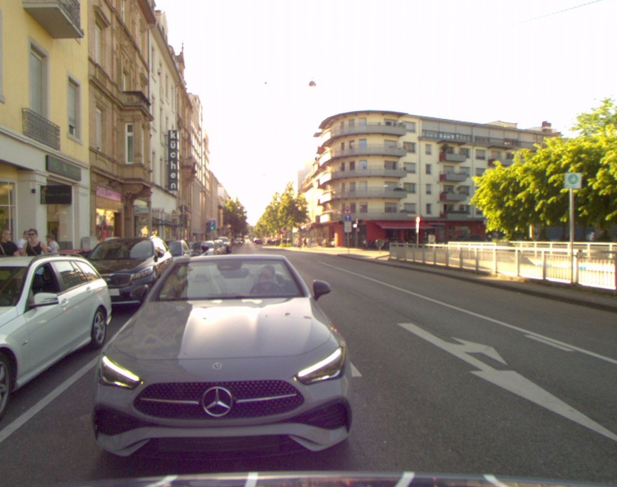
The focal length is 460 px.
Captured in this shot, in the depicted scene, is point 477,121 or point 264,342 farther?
point 477,121

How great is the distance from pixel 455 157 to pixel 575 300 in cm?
5932

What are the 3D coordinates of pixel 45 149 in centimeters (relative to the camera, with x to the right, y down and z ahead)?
(-848, -302, 1378)

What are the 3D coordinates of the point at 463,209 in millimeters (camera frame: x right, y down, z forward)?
(21722, -4936, 70163)

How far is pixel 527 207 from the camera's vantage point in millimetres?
32428

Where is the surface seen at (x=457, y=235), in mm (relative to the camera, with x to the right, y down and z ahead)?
(21060, -1197, 70536)

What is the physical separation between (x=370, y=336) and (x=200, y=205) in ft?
180

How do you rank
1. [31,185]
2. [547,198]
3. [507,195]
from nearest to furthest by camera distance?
1. [31,185]
2. [547,198]
3. [507,195]

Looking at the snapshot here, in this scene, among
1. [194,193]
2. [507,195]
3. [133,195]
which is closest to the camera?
[133,195]

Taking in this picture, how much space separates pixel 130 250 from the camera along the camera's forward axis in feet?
35.5

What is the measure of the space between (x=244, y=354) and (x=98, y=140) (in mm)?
19678

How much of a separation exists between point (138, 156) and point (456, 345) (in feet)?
65.6

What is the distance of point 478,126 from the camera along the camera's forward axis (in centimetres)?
7220

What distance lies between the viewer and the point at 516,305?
39.2ft

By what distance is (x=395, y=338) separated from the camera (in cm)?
771

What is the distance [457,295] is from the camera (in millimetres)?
13654

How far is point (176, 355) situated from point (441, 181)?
69011mm

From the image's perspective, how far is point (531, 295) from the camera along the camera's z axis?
1346 cm

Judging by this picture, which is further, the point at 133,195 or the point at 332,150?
the point at 332,150

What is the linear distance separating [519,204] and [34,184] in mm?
29704

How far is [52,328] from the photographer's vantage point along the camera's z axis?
4.85 meters

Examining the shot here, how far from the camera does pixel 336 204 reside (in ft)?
215

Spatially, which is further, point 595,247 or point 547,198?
point 547,198
